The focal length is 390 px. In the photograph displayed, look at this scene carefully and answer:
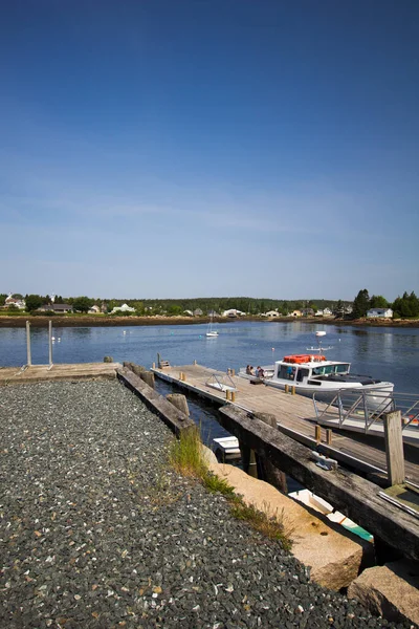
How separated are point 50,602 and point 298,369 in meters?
20.1

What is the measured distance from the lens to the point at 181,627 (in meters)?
3.27

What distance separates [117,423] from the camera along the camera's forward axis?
29.7 feet

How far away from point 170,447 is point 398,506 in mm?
4059

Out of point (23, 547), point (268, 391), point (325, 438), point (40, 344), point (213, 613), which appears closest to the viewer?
point (213, 613)

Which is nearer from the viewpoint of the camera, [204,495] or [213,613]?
[213,613]

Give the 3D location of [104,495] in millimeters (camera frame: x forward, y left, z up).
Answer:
(5371, 1450, -2488)

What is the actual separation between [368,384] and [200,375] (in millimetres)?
14159

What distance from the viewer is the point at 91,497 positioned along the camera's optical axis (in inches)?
209

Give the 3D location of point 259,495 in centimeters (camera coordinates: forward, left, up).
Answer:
(572, -73, -265)

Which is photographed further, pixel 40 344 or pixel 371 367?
pixel 40 344

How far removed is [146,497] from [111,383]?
9.72 metres

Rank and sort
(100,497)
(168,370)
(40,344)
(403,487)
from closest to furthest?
(100,497)
(403,487)
(168,370)
(40,344)

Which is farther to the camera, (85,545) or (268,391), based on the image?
(268,391)

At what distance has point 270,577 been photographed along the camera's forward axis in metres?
3.88

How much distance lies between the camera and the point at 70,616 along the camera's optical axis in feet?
10.8

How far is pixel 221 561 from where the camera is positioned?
401 cm

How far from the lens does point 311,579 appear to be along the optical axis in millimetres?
4020

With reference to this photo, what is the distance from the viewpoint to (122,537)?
439cm

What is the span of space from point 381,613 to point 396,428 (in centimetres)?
307

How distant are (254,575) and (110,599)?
138 centimetres

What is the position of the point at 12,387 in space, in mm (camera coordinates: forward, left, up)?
(13758, 6965, -2568)

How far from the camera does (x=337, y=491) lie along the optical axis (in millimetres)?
4848
